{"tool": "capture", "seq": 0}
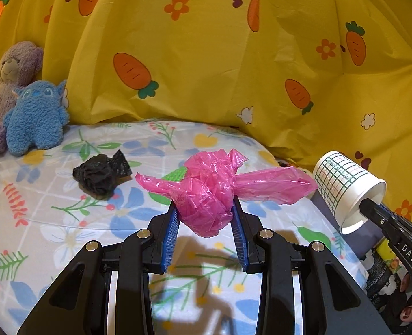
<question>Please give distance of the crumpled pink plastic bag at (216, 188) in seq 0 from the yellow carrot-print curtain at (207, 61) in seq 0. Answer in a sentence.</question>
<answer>The crumpled pink plastic bag at (216, 188) in seq 0 and the yellow carrot-print curtain at (207, 61) in seq 0 sit about 0.388m from each other.</answer>
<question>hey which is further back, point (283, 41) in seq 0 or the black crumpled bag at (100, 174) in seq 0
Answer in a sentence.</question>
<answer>Measured from the camera, the farther of point (283, 41) in seq 0 and the black crumpled bag at (100, 174) in seq 0 is point (283, 41) in seq 0.</answer>
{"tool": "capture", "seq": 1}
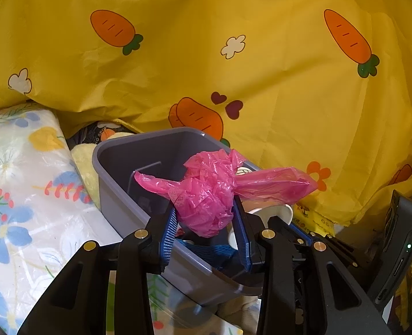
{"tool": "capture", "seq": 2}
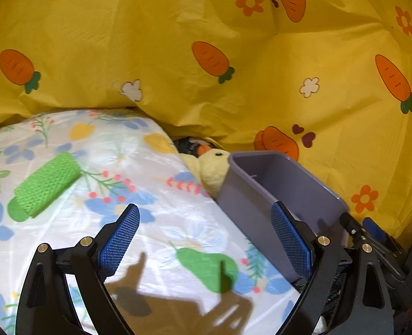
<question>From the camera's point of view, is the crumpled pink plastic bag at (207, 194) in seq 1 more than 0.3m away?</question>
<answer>No</answer>
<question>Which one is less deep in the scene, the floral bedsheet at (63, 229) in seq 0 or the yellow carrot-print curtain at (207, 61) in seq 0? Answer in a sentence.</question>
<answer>Depth-wise, of the floral bedsheet at (63, 229) in seq 0 and the yellow carrot-print curtain at (207, 61) in seq 0, the nearer is the floral bedsheet.</answer>
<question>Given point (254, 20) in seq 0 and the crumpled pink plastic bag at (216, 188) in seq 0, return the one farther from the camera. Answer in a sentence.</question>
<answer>Of point (254, 20) in seq 0 and the crumpled pink plastic bag at (216, 188) in seq 0, the one farther from the camera is point (254, 20) in seq 0.</answer>
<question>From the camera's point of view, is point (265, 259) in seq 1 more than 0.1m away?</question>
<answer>No</answer>
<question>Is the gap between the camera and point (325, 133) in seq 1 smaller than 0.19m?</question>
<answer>No</answer>
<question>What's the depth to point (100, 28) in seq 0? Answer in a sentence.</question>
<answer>By my estimate, point (100, 28) in seq 0 is 0.233m from the camera.</answer>
